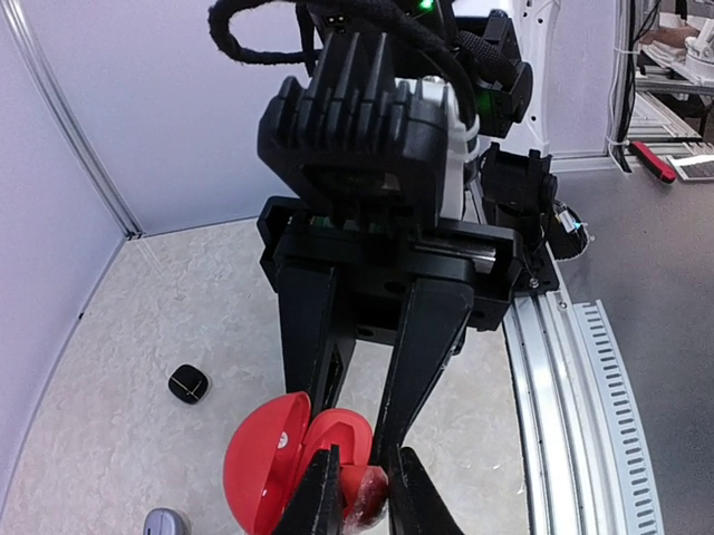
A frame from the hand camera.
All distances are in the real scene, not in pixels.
the point at (136, 290) / the point at (204, 309) distance:
18 cm.
the point at (367, 439) depth estimate:
11 cm.
the point at (269, 303) depth value:
53 cm.
viewer distance to the point at (355, 376):
43 cm.
